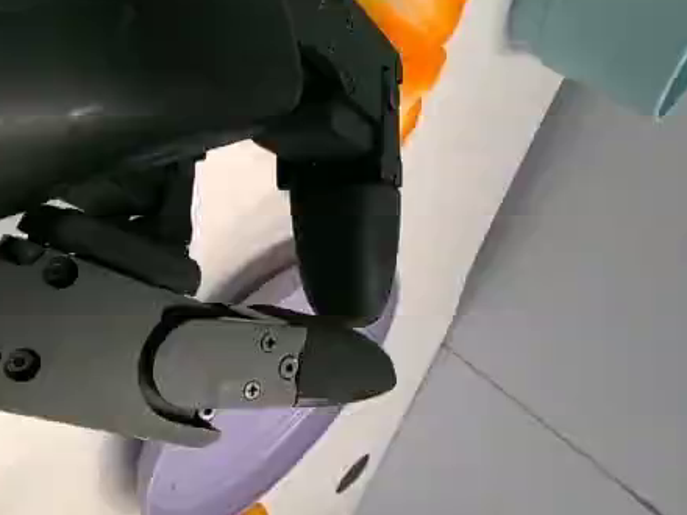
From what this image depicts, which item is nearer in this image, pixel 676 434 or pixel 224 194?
pixel 224 194

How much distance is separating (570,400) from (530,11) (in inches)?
14.04

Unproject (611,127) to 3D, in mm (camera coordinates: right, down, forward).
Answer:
(203, -99, 478)

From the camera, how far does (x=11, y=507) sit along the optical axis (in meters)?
0.245

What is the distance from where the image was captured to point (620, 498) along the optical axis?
548mm

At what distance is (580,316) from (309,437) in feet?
0.860

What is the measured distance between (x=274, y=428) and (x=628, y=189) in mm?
320

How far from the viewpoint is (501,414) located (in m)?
0.611

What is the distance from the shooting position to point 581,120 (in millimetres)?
492

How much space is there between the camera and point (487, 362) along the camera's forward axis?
60.9 cm

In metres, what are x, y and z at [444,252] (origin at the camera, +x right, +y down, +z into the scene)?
(0.079, -0.004, 0.495)

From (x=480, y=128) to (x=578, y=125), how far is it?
0.127 m

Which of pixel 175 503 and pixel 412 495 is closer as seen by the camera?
pixel 175 503

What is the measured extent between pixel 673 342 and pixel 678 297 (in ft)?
0.121

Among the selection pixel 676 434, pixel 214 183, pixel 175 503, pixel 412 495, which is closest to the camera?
pixel 214 183

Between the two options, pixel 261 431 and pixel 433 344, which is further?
pixel 433 344

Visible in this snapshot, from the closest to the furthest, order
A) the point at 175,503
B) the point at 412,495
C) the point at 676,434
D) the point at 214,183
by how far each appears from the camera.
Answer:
the point at 214,183, the point at 175,503, the point at 676,434, the point at 412,495

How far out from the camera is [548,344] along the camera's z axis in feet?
1.832

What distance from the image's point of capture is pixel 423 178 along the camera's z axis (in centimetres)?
38.5

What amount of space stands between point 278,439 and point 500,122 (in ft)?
0.870

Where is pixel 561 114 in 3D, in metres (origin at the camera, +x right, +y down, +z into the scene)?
(0.173, -0.114, 0.501)

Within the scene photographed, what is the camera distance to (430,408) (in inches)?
26.49

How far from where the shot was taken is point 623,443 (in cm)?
53.3
